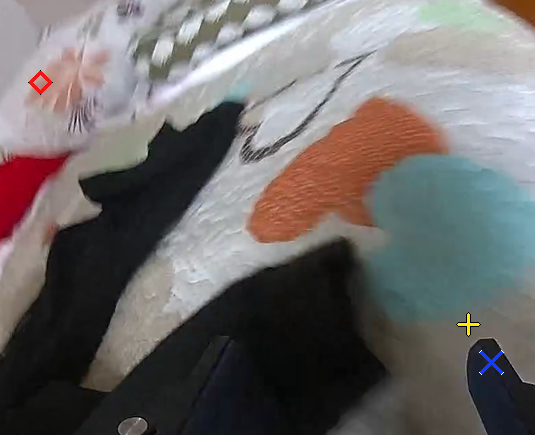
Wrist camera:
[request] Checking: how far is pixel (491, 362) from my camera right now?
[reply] 8.7 centimeters
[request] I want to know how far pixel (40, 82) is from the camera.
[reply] 70.0 centimeters
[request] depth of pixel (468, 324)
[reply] 14.5 centimeters
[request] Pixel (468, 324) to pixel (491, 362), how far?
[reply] 6.3 centimeters
